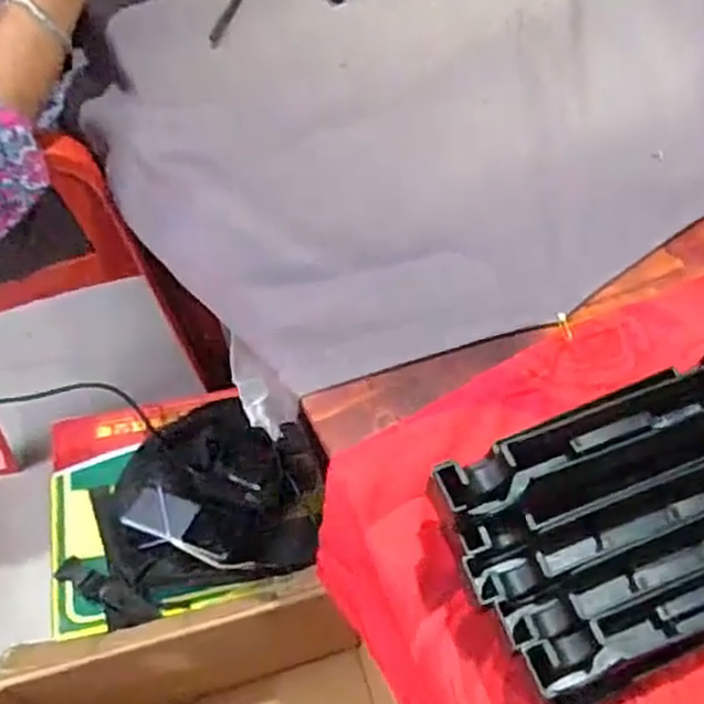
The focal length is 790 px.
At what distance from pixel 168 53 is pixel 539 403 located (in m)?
0.434

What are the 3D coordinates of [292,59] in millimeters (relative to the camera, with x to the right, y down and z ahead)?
(-48, -243, 685)

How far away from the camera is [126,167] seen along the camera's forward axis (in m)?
0.678

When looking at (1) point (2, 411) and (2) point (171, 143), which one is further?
(1) point (2, 411)

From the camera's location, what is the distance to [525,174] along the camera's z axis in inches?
24.20

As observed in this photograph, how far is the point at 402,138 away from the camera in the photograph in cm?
64.7

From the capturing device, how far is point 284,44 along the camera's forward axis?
0.697m

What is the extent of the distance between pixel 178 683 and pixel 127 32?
63.6 cm

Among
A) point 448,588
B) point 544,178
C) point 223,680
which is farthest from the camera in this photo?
point 223,680

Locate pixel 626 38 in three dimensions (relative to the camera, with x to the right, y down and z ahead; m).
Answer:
(0.235, -0.267, 0.677)

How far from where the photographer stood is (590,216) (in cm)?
57.8

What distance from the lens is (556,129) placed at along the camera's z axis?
2.055ft

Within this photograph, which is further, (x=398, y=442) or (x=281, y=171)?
(x=281, y=171)

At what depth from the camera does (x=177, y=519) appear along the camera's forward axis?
0.869 metres

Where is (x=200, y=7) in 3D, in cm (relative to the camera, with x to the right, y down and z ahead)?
(-13.1, -30.1, 73.0)

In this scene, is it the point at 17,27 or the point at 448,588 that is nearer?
the point at 448,588

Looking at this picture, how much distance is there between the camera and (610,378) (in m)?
0.491

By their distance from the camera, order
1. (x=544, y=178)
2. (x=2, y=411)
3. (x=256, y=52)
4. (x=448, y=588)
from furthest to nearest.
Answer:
(x=2, y=411)
(x=256, y=52)
(x=544, y=178)
(x=448, y=588)

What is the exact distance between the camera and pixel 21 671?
745mm

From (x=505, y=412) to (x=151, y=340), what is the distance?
0.846m

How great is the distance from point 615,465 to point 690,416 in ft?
0.159

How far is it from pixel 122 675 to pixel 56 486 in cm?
24.8

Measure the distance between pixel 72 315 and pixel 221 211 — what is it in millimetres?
646
